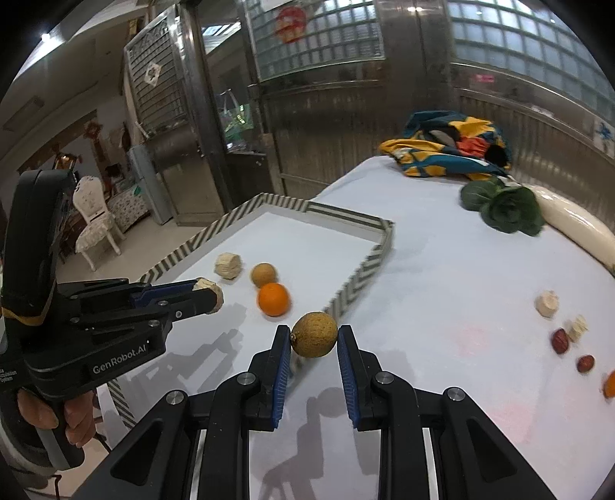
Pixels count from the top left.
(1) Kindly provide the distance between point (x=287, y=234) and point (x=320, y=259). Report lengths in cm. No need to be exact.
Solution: About 8 cm.
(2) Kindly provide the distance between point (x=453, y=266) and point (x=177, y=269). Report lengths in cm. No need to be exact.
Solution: About 35 cm.
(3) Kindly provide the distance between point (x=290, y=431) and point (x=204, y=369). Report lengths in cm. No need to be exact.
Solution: About 10 cm.
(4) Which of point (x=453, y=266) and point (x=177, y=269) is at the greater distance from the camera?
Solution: The more distant is point (x=177, y=269).
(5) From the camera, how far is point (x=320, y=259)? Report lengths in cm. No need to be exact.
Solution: It's 28 cm away.
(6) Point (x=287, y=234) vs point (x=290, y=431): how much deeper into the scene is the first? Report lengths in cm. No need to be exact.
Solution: Roughly 18 cm farther from the camera.
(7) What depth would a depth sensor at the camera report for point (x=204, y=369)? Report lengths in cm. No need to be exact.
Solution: It's 19 cm away.
